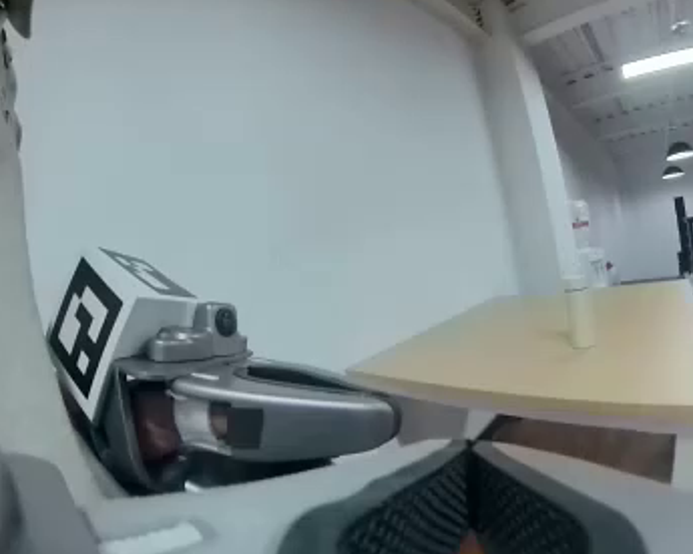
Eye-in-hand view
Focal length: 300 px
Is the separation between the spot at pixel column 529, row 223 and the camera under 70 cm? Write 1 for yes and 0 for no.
0

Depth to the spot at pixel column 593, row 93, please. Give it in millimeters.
2629 mm

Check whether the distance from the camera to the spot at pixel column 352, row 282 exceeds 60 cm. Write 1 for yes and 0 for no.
1

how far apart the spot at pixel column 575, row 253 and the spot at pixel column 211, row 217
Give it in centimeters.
224.7 cm

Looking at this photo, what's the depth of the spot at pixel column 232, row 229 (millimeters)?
899 mm

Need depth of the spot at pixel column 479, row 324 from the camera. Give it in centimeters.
107.3 cm

